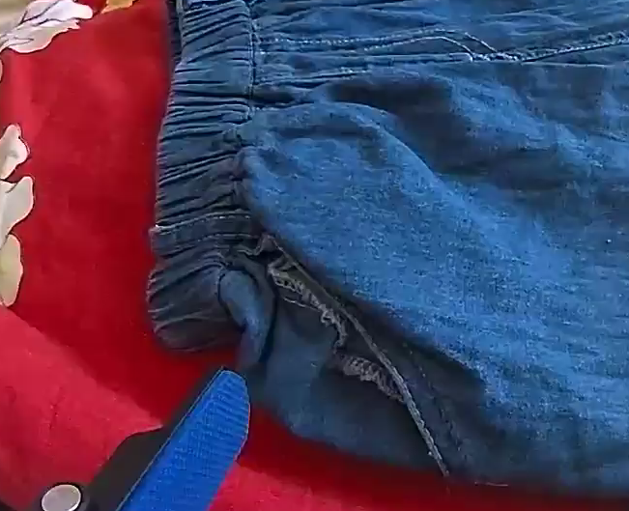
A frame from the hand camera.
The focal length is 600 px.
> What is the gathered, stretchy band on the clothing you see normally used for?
It holds the garment snugly around the wearer's waist.
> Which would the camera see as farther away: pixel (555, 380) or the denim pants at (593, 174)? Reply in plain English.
Of pixel (555, 380) and the denim pants at (593, 174), the camera is farther from the denim pants at (593, 174).
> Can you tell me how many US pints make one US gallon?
8 pints
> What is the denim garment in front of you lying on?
A red cloth
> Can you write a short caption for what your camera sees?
A blue denim garment with a gathered waistband lies on a red cloth near a blue-padded gripper finger.
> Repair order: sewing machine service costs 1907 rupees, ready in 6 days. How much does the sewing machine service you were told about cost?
1907 rupees
